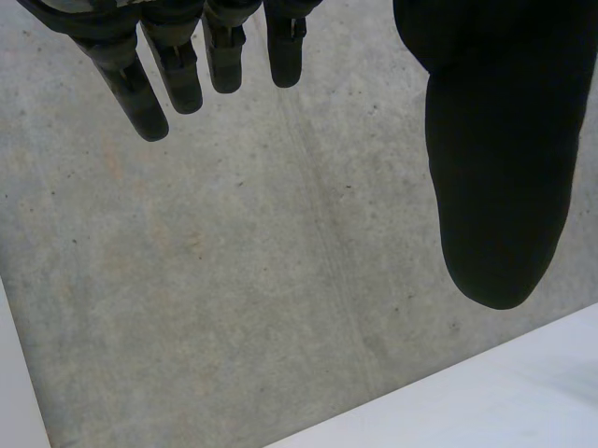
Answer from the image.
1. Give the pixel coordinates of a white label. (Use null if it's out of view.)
null
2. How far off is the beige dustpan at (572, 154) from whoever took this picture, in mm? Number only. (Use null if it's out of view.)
null
3. Where in the image can you see the concrete? (Use null if it's out of view.)
(281, 281)
4. In this picture, how far from the camera is the point at (234, 230), in mm? Number only.
705
